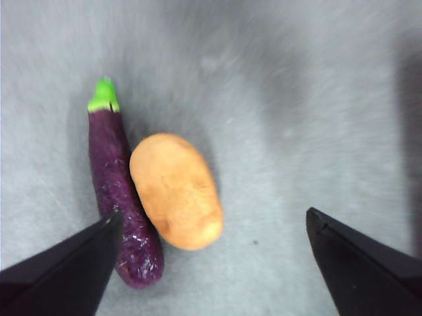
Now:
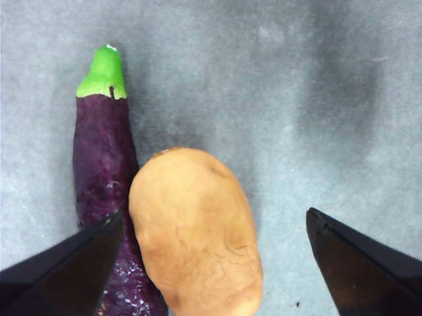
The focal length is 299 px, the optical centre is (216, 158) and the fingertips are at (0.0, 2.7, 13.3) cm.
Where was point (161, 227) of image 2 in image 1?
[152, 178]
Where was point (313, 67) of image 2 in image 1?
[240, 80]
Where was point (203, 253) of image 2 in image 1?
[180, 191]
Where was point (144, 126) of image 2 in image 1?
[132, 128]
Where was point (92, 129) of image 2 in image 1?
[101, 129]
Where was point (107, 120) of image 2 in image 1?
[110, 124]
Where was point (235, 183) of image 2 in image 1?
[196, 150]
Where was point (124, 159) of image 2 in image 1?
[123, 146]
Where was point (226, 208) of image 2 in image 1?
[191, 164]
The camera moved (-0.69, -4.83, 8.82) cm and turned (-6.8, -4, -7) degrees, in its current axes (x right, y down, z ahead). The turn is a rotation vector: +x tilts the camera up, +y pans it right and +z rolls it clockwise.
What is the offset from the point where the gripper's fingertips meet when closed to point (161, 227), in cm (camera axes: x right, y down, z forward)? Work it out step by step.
Same point in image 1: (152, 178)
Lens distortion: small
Without the rotation = (152, 178) rotated by (6.8, 4, 7) degrees = (174, 136)
Disparity in y = 136 - 227 = -91 px
Pixels from centre = 136 - 158 = -22 px
Depth = (focal length · move down - pixels from centre · move ahead) / disparity = (299 · (-4.83) - (-22) · 8.82) / (-91) = (-1444.17 - (-194.04)) / (-91) = -1250.13 / (-91) = 13.7 cm
Right of the camera = (x - centre x) · depth / focal length = (161 - 216) · 13.7 / 299 = -2.5 cm
Down from the camera = (y - centre y) · depth / focal length = (227 - 158) · 13.7 / 299 = 3.2 cm
Offset = (right, down, depth) - fingertips = (-2.5, 3.2, 13.7) - (0.0, 2.7, 13.3) = (-2.5, 0.5, 0.4) cm
Would the fingertips close on that exact spot? maybe
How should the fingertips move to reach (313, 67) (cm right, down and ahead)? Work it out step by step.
Same point in image 1: (240, 80)
Lens distortion: small
Without the rotation = (240, 80) rotated by (6.8, 4, 7) degrees = (275, 45)
Disparity in x = 275 - 313 = -38 px
Pixels from centre = 275 - 216 = 59 px
Depth = (focal length · move right - pixels from centre · move ahead) / disparity = (299 · (-0.69) - 59 · 8.82) / (-38) = (-206.31 - 520.38) / (-38) = -726.69 / (-38) = 19.1 cm
Right of the camera = (x - centre x) · depth / focal length = (313 - 216) · 19.1 / 299 = 6.2 cm
Down from the camera = (y - centre y) · depth / focal length = (67 - 158) · 19.1 / 299 = -5.8 cm
Offset = (right, down, depth) - fingertips = (6.2, -5.8, 19.1) - (0.0, 2.7, 13.3) = (6.2, -8.5, 5.8) cm
Would the fingertips close on that exact spot? no
